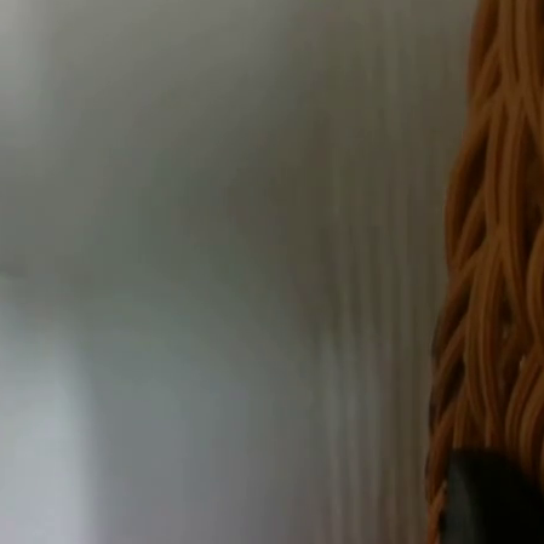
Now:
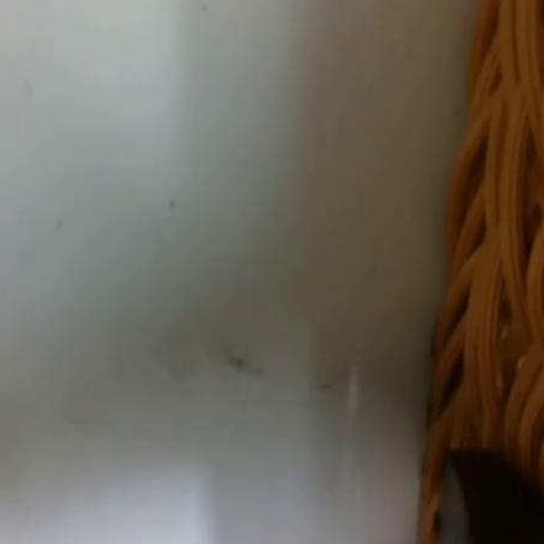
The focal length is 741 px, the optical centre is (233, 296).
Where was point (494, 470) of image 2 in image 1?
on the gripper
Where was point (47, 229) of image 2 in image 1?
out of view
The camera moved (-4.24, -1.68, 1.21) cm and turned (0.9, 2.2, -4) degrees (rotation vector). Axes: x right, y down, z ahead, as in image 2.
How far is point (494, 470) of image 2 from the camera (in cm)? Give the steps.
Match in image 1: it moves with the camera, so can't triangulate
Depth by eye ≈ 11.8 cm
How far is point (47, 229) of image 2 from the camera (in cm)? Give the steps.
Match in image 1: out of view, so can't triangulate
Depth by eye ≈ 9.6 cm
